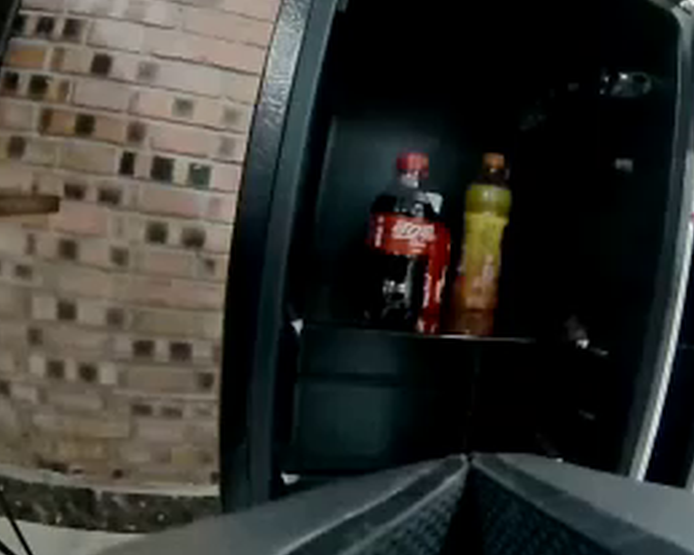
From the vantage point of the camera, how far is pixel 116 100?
0.752 metres

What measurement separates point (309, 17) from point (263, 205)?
0.126 meters

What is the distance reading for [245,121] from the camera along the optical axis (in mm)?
805

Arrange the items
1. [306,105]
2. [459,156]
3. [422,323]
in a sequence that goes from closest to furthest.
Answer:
[306,105] → [422,323] → [459,156]

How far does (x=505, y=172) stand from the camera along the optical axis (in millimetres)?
504

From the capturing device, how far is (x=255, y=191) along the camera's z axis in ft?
0.827

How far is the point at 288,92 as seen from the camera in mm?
245

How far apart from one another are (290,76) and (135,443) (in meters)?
0.897

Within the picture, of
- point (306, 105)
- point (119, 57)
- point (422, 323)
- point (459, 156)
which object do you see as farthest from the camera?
point (119, 57)

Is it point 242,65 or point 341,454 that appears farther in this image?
point 242,65

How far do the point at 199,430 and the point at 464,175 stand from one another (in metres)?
0.764

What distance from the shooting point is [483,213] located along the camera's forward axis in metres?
0.497

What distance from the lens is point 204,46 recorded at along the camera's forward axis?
2.503 feet

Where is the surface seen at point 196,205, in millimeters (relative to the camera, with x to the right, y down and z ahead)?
(-303, -140, 816)

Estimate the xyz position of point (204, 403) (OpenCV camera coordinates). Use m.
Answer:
(-0.311, 0.269, 0.878)

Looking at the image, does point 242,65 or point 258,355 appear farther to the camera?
point 242,65

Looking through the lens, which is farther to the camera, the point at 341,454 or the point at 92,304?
the point at 92,304

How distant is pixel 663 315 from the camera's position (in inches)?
11.84

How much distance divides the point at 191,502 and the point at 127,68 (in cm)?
92.5

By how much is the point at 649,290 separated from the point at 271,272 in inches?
12.83

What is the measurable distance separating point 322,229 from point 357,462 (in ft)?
1.197

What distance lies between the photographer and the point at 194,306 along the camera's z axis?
2.771 ft

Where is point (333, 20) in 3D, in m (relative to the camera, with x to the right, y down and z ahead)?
(-0.016, -0.170, 0.244)
